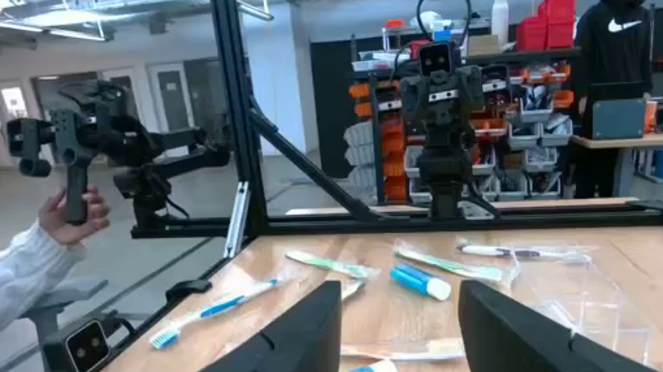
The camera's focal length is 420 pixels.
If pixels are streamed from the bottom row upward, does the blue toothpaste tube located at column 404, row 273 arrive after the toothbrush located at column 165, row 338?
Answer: Yes
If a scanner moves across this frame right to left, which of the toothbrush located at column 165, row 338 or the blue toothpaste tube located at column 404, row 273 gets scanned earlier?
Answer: The blue toothpaste tube
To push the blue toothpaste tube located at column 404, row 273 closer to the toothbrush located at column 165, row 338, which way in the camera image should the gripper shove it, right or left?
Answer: Left
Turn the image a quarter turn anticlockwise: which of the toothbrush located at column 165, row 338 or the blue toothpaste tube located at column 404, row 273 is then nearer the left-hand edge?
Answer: The blue toothpaste tube
